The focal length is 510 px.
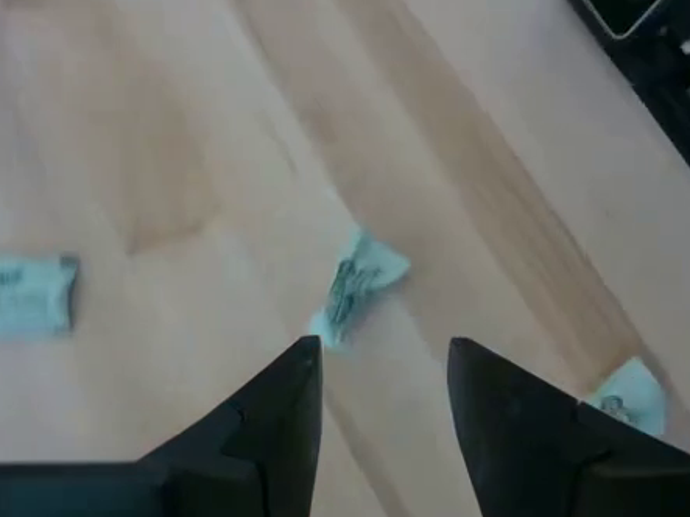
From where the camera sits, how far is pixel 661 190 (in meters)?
0.219

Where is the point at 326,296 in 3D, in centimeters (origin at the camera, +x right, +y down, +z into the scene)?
(-0.8, 1.5, 20.4)

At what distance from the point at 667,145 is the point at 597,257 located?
2.49 inches

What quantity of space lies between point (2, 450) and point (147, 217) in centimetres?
10.5

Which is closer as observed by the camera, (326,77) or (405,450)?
(405,450)

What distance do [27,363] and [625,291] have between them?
243 mm

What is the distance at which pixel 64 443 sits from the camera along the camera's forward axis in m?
0.189

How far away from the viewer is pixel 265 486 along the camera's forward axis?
0.190ft

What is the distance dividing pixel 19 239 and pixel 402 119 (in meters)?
0.169

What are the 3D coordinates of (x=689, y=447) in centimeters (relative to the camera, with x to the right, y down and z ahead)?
(13.5, 7.4, 19.5)

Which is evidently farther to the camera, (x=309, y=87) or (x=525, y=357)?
(x=309, y=87)

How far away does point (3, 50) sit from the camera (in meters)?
0.226

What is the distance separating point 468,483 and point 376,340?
0.064 metres

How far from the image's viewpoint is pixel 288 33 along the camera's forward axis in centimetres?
23.1

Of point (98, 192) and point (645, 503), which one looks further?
point (98, 192)

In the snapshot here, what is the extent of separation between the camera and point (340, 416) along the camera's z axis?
194 millimetres

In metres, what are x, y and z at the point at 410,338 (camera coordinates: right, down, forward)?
(0.026, 0.032, 0.201)

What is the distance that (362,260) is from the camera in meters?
0.203

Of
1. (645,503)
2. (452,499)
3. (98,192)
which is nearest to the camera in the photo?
(645,503)

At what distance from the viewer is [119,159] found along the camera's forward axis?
0.706 ft

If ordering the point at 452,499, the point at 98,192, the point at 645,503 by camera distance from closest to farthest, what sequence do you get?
1. the point at 645,503
2. the point at 452,499
3. the point at 98,192

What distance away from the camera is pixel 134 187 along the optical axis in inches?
8.38

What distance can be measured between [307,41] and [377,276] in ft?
0.374
